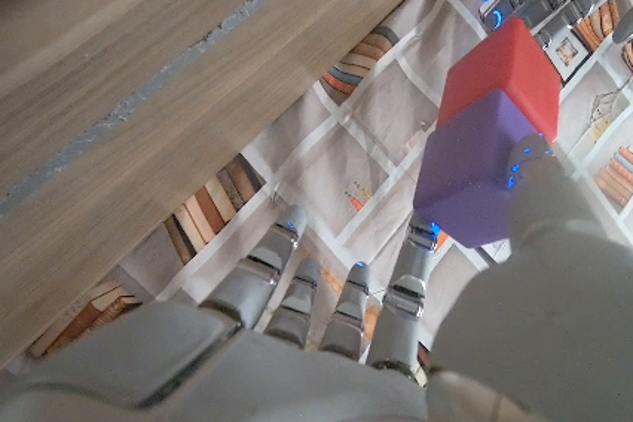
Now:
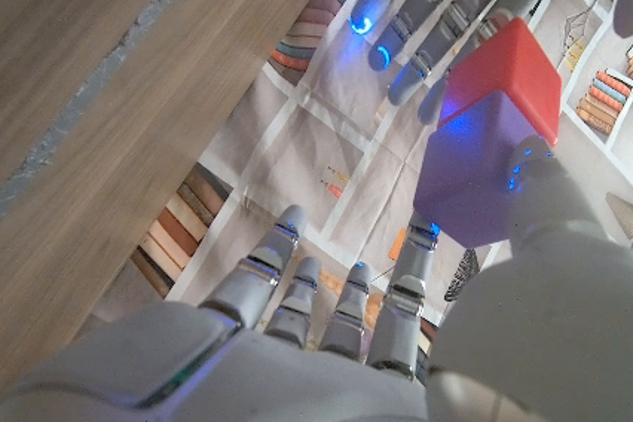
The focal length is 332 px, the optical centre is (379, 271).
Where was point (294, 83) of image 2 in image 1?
[338, 104]
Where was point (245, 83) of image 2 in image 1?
[296, 95]
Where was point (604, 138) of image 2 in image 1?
[618, 209]
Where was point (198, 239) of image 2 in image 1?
[225, 220]
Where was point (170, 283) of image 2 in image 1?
[192, 252]
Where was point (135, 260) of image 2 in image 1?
[167, 226]
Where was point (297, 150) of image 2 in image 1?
[330, 161]
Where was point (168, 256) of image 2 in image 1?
[197, 228]
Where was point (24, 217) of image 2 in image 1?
[94, 159]
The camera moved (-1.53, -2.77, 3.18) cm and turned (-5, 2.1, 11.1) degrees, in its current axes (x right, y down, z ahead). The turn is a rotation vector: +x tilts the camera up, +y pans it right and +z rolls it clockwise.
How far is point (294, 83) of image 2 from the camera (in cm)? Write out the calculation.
In image 1: (338, 104)
Lens distortion: small, but non-square pixels can throw off triangulation
Depth ≈ 54.6 cm
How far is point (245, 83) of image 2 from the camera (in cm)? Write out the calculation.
In image 1: (296, 95)
Lens distortion: small, but non-square pixels can throw off triangulation
Depth ≈ 49.6 cm
